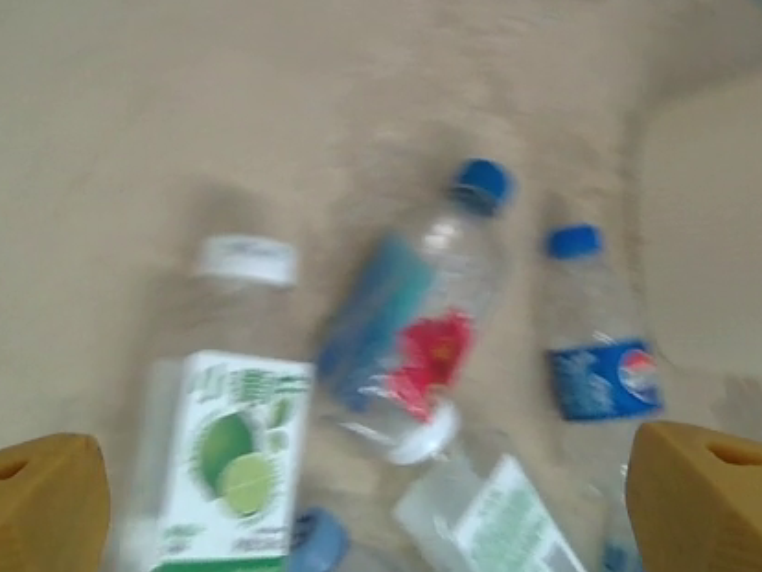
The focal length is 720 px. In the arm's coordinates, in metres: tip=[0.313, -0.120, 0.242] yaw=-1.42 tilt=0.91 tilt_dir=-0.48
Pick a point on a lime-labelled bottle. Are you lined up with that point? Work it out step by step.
Lime-labelled bottle: pixel (223, 469)
Going straight down, the gripper lands at: (1, 395)
Gap right in the picture ~ 0.073 m
Gap up in the picture ~ -0.026 m
Picture right, in the arm's axes = (cos(yaw), sin(yaw)) = (cos(-1.42), sin(-1.42)) = (0.150, -0.989)
Picture up, in the arm's axes = (-sin(yaw), cos(yaw)) = (0.989, 0.150)
Move = gap right * picture right + gap up * picture up = 0.073 * (0.150, -0.989) + (-0.026) * (0.989, 0.150) = (-0.015, -0.076) m
Goal = tip + move = (0.313, -0.120) + (-0.015, -0.076) = (0.298, -0.196) m
Length of the move = sqrt((-0.015)**2 + (-0.076)**2) = 0.077 m
Lined up (within 0.02 m)? 0.077 >= 0.02, so no
